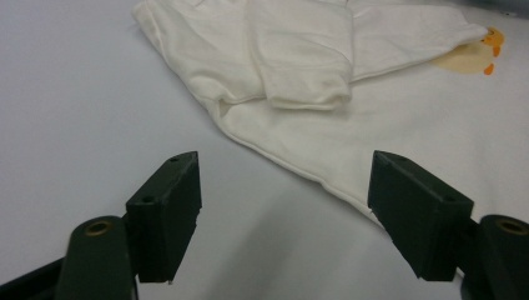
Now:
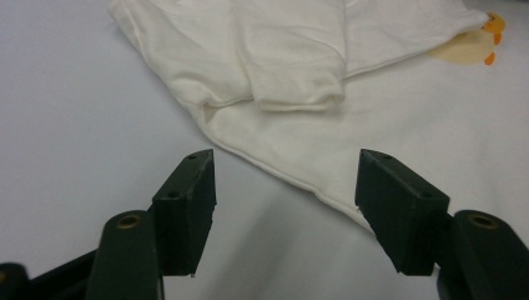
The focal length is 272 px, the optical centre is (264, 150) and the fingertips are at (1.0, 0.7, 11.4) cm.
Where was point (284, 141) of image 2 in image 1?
[293, 136]
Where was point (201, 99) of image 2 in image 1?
[217, 95]
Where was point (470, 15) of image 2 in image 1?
[471, 28]
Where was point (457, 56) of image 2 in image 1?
[458, 66]
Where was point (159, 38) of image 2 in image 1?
[179, 39]
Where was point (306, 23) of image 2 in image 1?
[316, 30]
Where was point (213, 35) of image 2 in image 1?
[229, 39]
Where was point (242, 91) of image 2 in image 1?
[255, 90]
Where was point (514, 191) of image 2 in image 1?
[511, 190]
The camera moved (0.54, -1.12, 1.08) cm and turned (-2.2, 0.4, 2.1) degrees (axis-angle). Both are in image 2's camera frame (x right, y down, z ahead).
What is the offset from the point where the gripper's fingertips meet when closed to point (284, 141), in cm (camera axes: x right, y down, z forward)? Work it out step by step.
In image 1: (293, 136)
Lens distortion: small
Without the rotation = (293, 136) rotated by (2.2, -0.4, -2.1) degrees = (290, 124)
Parallax in y = 124 − 141 = -17 px
Pixels from centre = 124 − 150 = -26 px
Depth = (focal length × move down − pixels from centre × move ahead) ÷ parallax = (272 × (-1.12) − (-26) × 1.08) ÷ (-17) = (-304.64 − (-28.08)) ÷ (-17) = -276.56 ÷ (-17) = 16.3 cm
Right of the camera = (x − centre x) × depth ÷ focal length = (284 − 264) × 16.3 ÷ 272 = 1.2 cm
Down from the camera = (y − centre y) × depth ÷ focal length = (141 − 150) × 16.3 ÷ 272 = -0.5 cm
From the fingertips = (right, down, depth) − fingertips = (1.2, -0.5, 16.3) − (1.0, 0.7, 11.4) = (0.2, -1.2, 4.9) cm
Between the fingers? no
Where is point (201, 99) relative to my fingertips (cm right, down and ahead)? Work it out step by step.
In image 1: (217, 95)
Lens distortion: small
Without the rotation = (217, 95) rotated by (2.2, -0.4, -2.1) degrees = (212, 86)
Parallax in y = 86 − 99 = -13 px
Pixels from centre = 86 − 150 = -64 px
Depth = (focal length × move down − pixels from centre × move ahead) ÷ parallax = (272 × (-1.12) − (-64) × 1.08) ÷ (-13) = (-304.64 − (-69.12)) ÷ (-13) = -235.52 ÷ (-13) = 18.1 cm
Right of the camera = (x − centre x) × depth ÷ focal length = (201 − 264) × 18.1 ÷ 272 = -4.2 cm
Down from the camera = (y − centre y) × depth ÷ focal length = (99 − 150) × 18.1 ÷ 272 = -3.4 cm
From the fingertips = (right, down, depth) − fingertips = (-4.2, -3.4, 18.1) − (1.0, 0.7, 11.4) = (-5.2, -4.1, 6.7) cm
Between the fingers? no
